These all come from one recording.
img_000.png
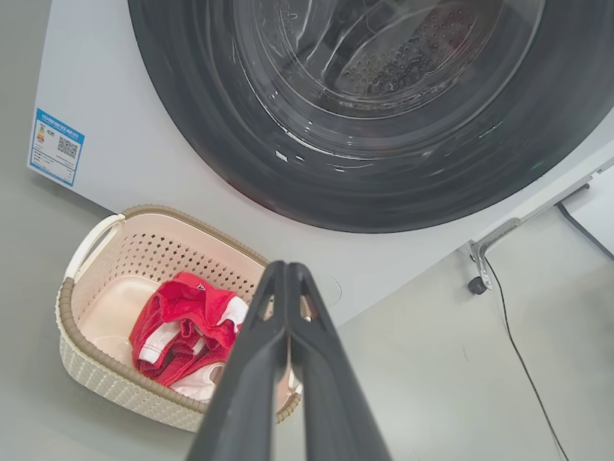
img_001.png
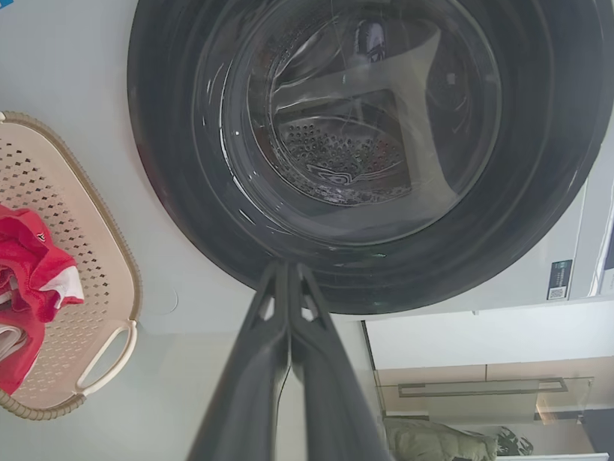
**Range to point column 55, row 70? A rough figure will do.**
Maybe 37 centimetres.

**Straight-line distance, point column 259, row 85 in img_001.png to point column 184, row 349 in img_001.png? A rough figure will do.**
60 centimetres or so.

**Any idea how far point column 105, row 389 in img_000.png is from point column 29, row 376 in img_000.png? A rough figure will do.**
About 11 centimetres apart.

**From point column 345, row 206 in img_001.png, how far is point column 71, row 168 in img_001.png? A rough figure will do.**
Around 32 centimetres, point to point.

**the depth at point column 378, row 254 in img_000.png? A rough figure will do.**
It's roughly 53 centimetres from the lens.

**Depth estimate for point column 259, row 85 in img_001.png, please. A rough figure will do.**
Its depth is about 41 centimetres.

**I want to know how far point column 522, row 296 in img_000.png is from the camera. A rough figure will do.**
The depth is 143 centimetres.

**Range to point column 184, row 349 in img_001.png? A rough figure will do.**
It's 79 centimetres away.

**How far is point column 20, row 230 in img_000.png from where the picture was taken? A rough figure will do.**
46 centimetres or so.

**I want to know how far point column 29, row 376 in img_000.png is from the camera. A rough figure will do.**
About 38 centimetres.

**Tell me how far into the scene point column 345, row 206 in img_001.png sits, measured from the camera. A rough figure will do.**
The camera is 47 centimetres from point column 345, row 206 in img_001.png.

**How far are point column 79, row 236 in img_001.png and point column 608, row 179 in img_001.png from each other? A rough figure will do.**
~58 centimetres

